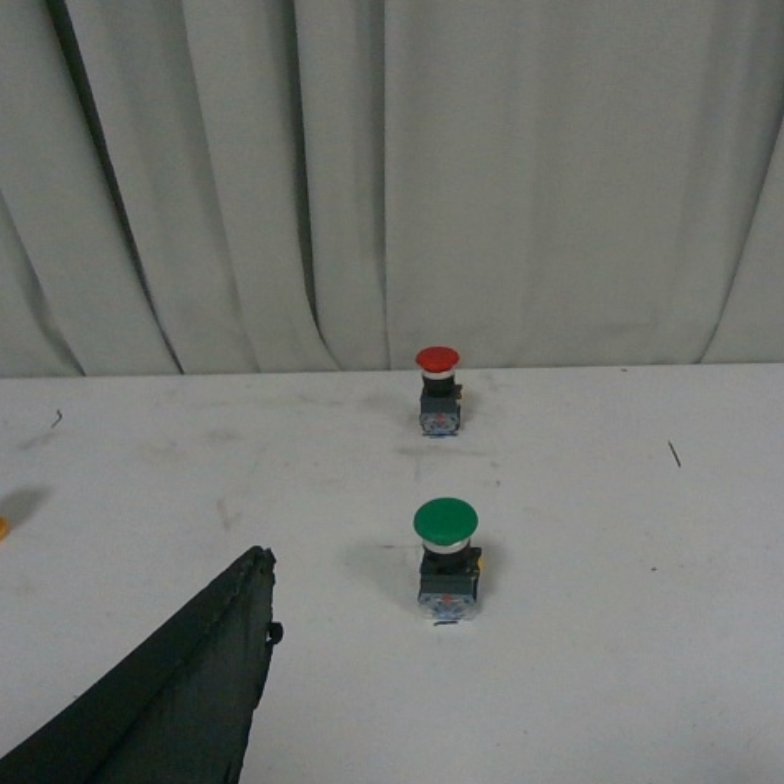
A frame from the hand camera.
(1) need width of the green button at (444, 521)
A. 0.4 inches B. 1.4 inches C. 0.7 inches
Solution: B
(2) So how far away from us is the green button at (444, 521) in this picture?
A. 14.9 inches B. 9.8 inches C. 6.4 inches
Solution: A
